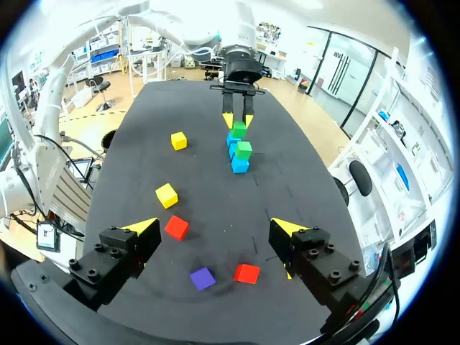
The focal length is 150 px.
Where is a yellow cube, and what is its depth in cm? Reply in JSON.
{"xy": [167, 194], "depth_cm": 25.8}
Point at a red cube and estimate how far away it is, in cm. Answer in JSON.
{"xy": [176, 228], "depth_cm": 22.3}
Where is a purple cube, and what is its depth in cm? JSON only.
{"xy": [202, 278], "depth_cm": 17.8}
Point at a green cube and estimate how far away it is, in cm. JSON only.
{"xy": [243, 151], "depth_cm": 32.2}
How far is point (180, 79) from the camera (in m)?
2.609
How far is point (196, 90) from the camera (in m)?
0.610
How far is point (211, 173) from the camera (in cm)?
34.2
